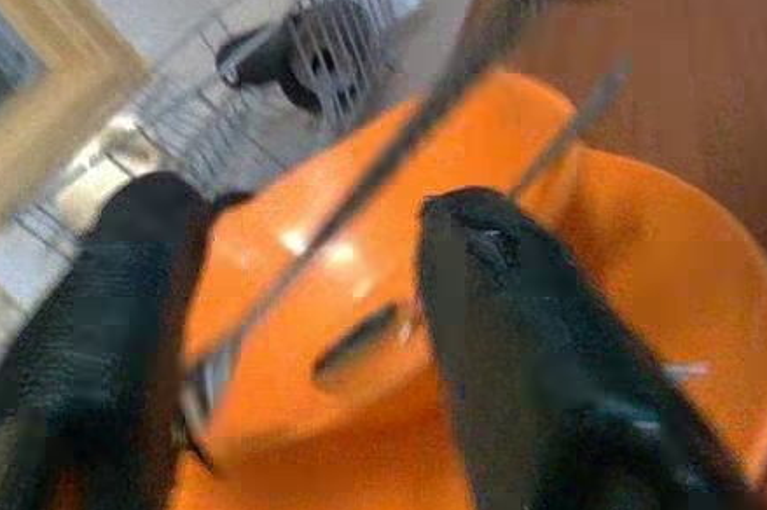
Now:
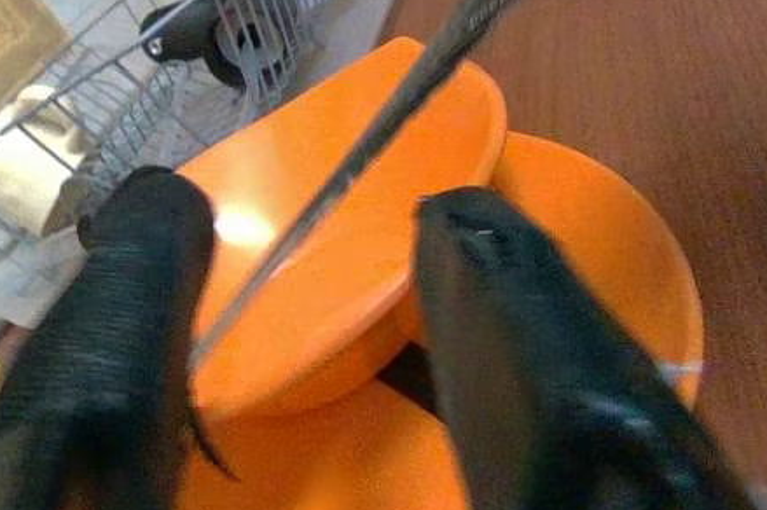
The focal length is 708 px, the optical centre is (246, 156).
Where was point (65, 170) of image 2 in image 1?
hidden
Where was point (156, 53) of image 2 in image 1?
[232, 80]
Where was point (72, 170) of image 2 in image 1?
hidden
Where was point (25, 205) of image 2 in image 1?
hidden
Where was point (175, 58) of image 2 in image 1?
[250, 84]
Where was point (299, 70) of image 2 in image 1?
[374, 93]
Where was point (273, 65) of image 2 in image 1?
[348, 88]
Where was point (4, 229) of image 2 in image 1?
hidden
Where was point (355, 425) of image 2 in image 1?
[444, 439]
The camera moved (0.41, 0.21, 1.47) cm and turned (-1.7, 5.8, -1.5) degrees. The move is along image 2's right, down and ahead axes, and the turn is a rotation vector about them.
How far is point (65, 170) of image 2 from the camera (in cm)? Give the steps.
In image 1: hidden, so can't triangulate
Depth by eye ≈ 49.4 cm
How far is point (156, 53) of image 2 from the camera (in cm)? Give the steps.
In image 1: (232, 80)
Lens distortion: small
Corrected for the turn = (232, 80) rotated by (1.7, -5.8, 1.5) degrees = (162, 57)
Shift in x = 162 - 156 = 6 px, too small to triangulate
Depth by eye ≈ 61.7 cm
